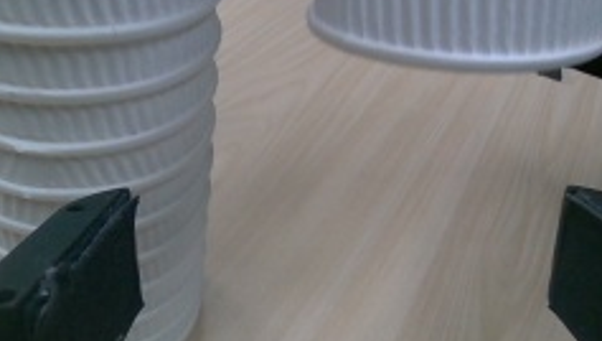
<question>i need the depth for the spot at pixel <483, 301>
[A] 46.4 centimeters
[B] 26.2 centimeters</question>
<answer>B</answer>
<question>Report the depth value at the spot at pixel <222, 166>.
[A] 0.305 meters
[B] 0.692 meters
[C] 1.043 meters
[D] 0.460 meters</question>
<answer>A</answer>
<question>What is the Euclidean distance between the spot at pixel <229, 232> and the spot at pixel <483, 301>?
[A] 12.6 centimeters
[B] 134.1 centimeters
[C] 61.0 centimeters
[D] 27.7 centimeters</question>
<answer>A</answer>
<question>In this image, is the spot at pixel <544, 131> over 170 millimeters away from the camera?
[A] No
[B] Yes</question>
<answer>B</answer>
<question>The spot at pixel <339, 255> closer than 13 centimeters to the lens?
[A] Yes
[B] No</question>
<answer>B</answer>
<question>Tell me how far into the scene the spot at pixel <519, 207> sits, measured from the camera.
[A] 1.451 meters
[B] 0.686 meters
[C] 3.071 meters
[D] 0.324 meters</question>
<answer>D</answer>
